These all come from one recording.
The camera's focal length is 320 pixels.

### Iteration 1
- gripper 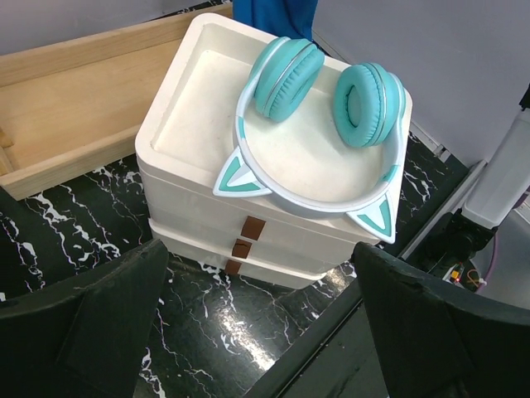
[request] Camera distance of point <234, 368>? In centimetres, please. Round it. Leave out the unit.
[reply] 47
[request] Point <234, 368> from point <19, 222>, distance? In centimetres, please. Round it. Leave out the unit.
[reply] 39

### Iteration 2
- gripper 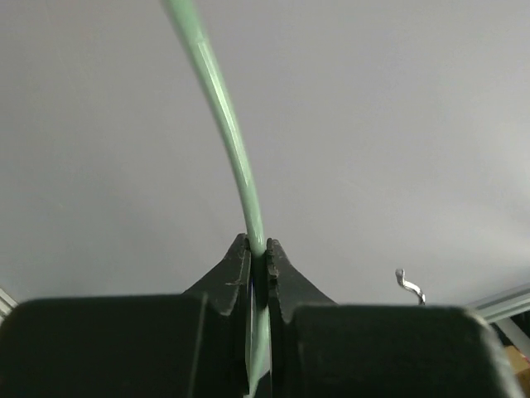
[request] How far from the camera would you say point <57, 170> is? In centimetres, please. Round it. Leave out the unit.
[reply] 47
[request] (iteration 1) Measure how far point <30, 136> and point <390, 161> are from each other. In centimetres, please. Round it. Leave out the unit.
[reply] 57
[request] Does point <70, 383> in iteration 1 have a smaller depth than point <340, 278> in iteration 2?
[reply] yes
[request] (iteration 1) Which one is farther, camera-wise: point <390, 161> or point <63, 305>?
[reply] point <390, 161>
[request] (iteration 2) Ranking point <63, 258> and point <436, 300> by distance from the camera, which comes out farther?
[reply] point <436, 300>
